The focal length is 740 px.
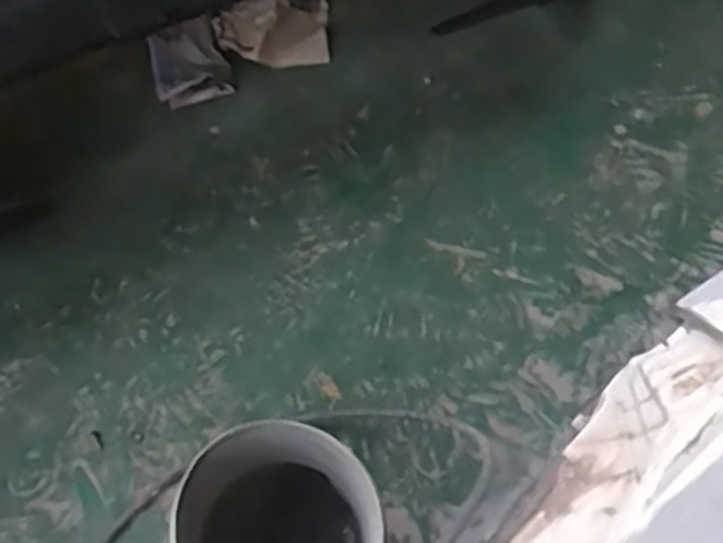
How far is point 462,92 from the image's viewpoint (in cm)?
178.1

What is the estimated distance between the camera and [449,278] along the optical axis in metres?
1.531

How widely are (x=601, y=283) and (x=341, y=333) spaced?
0.543 metres

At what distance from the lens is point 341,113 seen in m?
1.684

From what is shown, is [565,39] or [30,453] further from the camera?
[565,39]

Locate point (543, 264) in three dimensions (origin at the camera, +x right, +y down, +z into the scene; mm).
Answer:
(373, -15, 1571)

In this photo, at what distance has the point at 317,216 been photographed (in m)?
1.569

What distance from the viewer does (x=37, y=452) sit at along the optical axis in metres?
1.310

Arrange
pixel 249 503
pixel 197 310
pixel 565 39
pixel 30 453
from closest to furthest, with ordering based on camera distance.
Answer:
pixel 249 503, pixel 30 453, pixel 197 310, pixel 565 39

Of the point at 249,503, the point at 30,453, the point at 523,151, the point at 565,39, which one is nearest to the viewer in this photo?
the point at 249,503

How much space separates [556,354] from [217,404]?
656mm

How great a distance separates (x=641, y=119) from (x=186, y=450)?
1255mm

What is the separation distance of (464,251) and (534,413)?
1.152 feet

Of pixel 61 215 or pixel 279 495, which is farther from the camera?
pixel 61 215

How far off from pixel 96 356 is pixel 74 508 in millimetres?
277

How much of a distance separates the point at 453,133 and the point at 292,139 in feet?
1.223

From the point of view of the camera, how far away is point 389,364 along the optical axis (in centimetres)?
144.5

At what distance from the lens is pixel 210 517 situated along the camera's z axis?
1.156m

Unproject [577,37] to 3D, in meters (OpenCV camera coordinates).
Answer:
(0.538, -0.588, 1.881)

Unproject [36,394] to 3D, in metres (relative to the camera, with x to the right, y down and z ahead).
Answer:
(-0.612, 0.232, 1.357)

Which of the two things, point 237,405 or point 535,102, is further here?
point 535,102

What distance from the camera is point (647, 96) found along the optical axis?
71.32 inches

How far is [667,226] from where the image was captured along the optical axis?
1.632m
